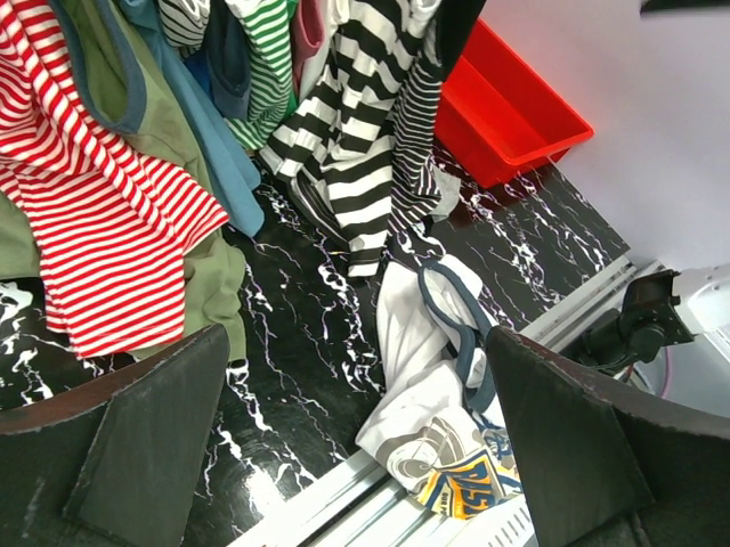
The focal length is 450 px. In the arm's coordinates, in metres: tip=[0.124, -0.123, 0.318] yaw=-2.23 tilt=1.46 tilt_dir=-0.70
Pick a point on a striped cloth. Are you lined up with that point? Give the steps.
Striped cloth: at (350, 156)
Where the gripper would land if lowered straight down: (241, 481)
Error right in the picture ≈ 0.062 m
Error up in the picture ≈ 0.352 m
Picture right, in the arm's axes = (cos(yaw), sin(yaw)) = (cos(-2.23), sin(-2.23)) = (-0.612, -0.790)
Picture up, in the arm's axes = (-sin(yaw), cos(yaw)) = (0.790, -0.612)
Move = error right * picture right + error up * picture up = 0.062 * (-0.612, -0.790) + 0.352 * (0.790, -0.612) = (0.240, -0.264) m
Target = tip + move = (0.124, -0.123) + (0.240, -0.264) = (0.364, -0.387) m
Length of the move = sqrt(0.240^2 + (-0.264)^2) = 0.357 m
Lined up (within 0.02 m)? 0.357 >= 0.02, so no
